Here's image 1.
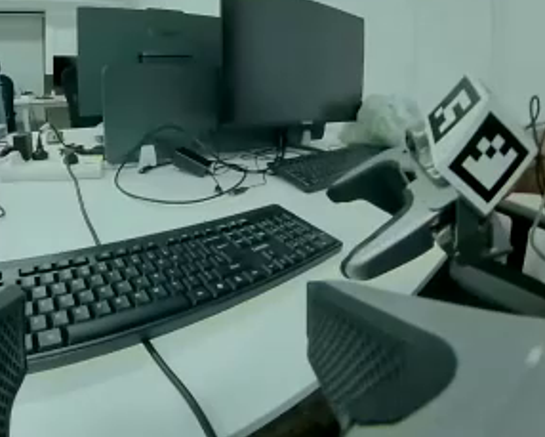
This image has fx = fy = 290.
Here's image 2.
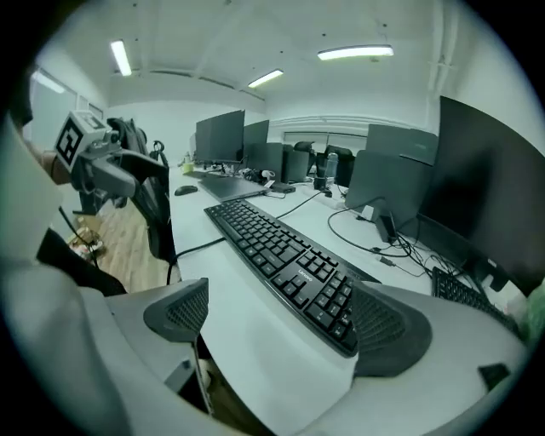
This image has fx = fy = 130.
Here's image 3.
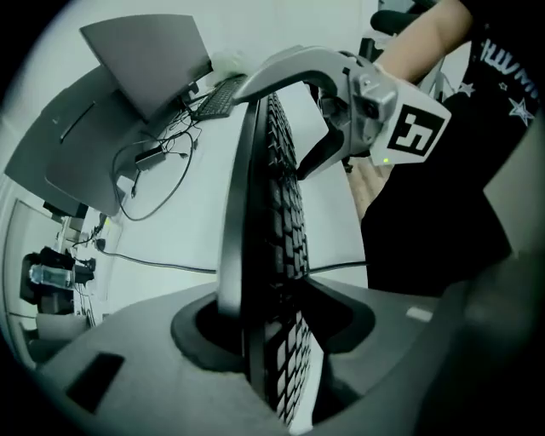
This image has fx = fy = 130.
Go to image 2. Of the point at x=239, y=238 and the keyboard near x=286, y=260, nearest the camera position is the keyboard near x=286, y=260.
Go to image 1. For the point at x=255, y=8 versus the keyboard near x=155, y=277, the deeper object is the point at x=255, y=8.
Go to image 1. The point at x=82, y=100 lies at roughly sixty-four centimetres from the camera.
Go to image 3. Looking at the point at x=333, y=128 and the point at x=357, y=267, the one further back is the point at x=357, y=267.
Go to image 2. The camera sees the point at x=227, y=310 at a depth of fourteen centimetres.
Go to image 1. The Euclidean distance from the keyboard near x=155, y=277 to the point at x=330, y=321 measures twenty-four centimetres.
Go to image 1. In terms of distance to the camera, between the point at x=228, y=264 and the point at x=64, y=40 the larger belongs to the point at x=64, y=40.
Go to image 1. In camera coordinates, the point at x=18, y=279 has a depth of twenty-two centimetres.
